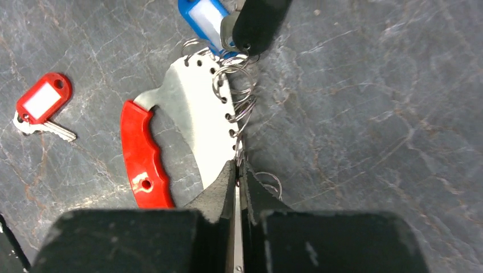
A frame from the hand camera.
Operator: Could you check if the red tag at (47,96) is to the left or right of the red grip at (146,174) in this image?
Robot: left
Operator: Is the red grip at (146,174) down or up from the red tag at (47,96), going by the image?
Robot: down
Operator: The gripper's maximum opening is 4 cm. Is the red tag at (47,96) too wide to go between the fingers?
Robot: no
